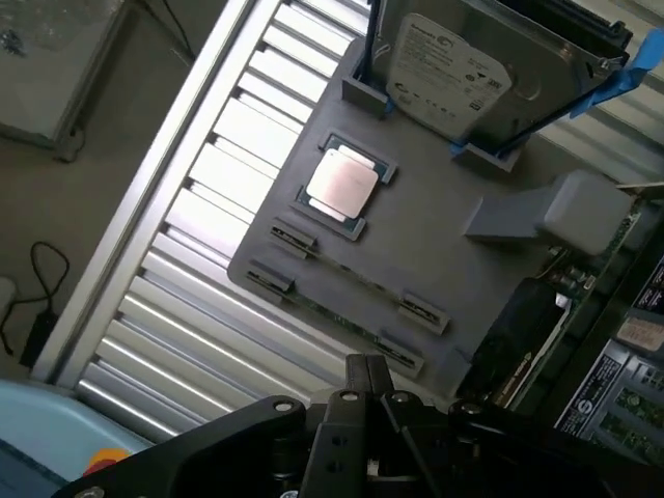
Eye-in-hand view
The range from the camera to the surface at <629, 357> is 29.5 centimetres.
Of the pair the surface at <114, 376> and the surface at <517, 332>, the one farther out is the surface at <114, 376>.
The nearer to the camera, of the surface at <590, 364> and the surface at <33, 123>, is the surface at <590, 364>.
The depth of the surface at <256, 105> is 31.7 centimetres.
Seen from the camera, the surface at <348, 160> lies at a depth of 29.2 centimetres.
